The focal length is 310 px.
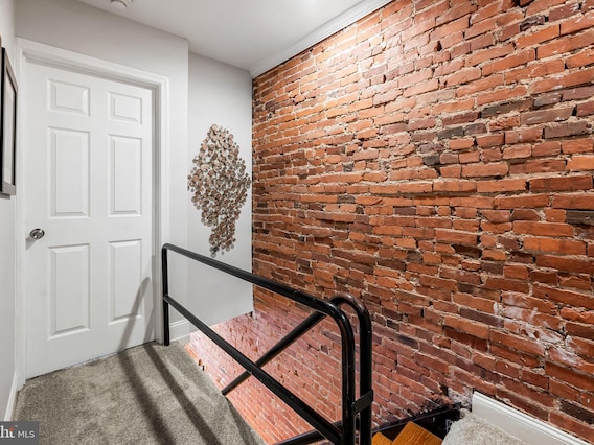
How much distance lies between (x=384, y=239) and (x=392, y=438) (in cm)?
136

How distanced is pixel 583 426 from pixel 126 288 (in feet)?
9.30

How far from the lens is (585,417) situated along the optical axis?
136 cm

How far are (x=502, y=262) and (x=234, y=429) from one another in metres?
1.65

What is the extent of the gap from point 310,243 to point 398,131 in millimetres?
1209

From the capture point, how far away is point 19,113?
75.3 inches

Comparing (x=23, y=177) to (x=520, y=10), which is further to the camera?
(x=23, y=177)

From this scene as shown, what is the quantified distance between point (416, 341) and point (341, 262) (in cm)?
78

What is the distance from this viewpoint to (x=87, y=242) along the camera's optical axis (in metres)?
2.21

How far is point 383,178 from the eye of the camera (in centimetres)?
213

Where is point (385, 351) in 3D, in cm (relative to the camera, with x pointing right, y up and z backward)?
(64, -93, -219)

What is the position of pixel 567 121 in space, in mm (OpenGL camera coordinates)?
(1236, 461, -1378)

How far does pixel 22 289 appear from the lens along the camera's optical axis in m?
1.94

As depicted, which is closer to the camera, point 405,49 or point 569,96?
point 569,96

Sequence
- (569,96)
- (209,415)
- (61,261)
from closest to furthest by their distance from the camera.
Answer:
(569,96)
(209,415)
(61,261)

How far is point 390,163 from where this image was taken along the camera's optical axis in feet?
6.81

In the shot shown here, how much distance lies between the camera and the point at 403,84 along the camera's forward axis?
1972 mm

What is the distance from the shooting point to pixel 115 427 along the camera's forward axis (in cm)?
157

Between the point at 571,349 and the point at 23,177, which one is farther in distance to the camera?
the point at 23,177

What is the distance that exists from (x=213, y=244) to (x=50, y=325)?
135cm

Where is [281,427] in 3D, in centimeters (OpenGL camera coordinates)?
(-16, -219, -325)

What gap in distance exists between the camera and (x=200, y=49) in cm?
279

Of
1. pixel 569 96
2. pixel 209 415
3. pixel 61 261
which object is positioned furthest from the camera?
pixel 61 261
